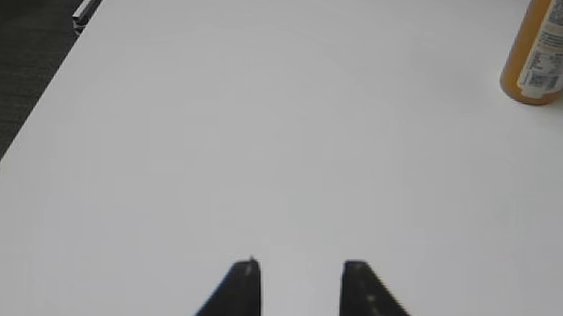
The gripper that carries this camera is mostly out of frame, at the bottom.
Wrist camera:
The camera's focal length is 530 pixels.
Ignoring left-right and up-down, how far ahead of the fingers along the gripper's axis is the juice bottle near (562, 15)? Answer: 327 millimeters.
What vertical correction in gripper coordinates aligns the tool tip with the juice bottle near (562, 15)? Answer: Up by 34 millimeters.
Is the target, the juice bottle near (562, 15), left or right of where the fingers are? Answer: Right.
